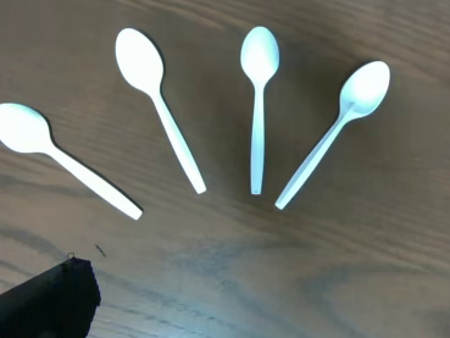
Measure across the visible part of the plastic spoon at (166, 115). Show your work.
True span ~ 16.9 cm
Edges: (123, 29), (204, 191)
Apparent span = sqrt((204 - 123)**2 + (191 - 29)**2) = 181 px
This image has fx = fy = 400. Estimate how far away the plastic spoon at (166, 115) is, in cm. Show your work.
Depth = focal length * true span / apparent span = 400 * 16.9 / 181 = 37.3 cm
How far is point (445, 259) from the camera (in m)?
0.346
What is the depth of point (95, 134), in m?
0.354
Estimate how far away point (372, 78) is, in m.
0.373
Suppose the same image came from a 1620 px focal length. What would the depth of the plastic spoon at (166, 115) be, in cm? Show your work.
Depth = focal length * true span / apparent span = 1620 * 16.9 / 181 = 151.3 cm
